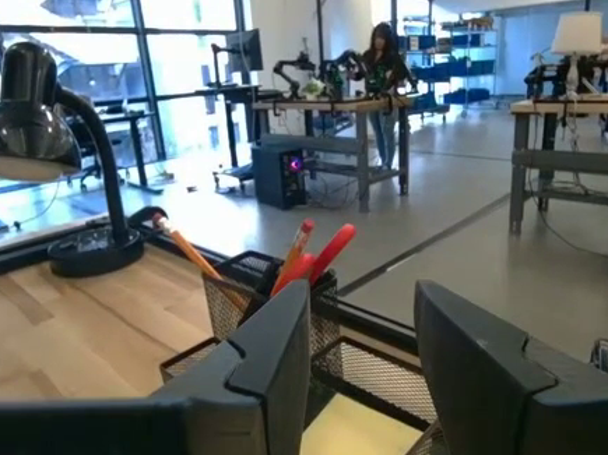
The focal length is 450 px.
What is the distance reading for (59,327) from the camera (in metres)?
0.51

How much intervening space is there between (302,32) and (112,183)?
3.77 metres

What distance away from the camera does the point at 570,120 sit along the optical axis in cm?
245.9

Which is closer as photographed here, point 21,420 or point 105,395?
point 21,420

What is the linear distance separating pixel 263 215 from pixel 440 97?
8.321ft

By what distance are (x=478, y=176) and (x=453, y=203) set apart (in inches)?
31.92

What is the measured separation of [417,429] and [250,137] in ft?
11.62

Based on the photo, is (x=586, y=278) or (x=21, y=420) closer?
(x=21, y=420)

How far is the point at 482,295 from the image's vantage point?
206.6 cm

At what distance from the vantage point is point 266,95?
140.00 inches

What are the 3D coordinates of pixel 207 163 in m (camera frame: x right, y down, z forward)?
(-0.882, -0.589, 4.246)

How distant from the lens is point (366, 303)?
6.808 ft

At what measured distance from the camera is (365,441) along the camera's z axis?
302 millimetres

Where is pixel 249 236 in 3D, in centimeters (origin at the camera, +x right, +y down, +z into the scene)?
(-33.0, 5.4, 282.1)

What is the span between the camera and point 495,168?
13.488 feet

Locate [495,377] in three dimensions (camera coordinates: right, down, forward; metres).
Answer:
(0.028, 0.022, 0.066)

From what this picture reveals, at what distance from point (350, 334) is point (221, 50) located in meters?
3.54

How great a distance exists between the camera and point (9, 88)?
535 mm

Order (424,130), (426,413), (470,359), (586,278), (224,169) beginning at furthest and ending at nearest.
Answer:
(424,130) > (224,169) > (586,278) > (426,413) > (470,359)

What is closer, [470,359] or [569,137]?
[470,359]

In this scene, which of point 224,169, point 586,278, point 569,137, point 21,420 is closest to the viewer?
point 21,420

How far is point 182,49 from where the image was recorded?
168.44 inches

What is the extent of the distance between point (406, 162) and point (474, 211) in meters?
0.68
